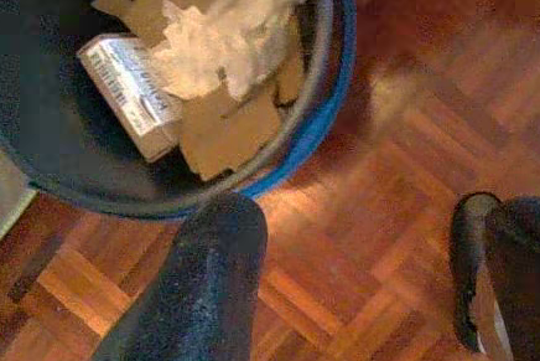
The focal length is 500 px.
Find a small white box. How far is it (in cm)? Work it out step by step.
Position in the image: (128, 93)
Edges: (99, 35), (174, 148)
Apparent size = √((174 - 99)² + (148 - 35)²) = 136 px
Real size ≈ 12.0 cm
Depth = focal length · real size / apparent size = 500 · 12.0 / 136 = 44.1 cm
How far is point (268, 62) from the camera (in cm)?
47.3
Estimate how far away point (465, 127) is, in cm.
63.1
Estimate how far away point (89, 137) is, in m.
0.44
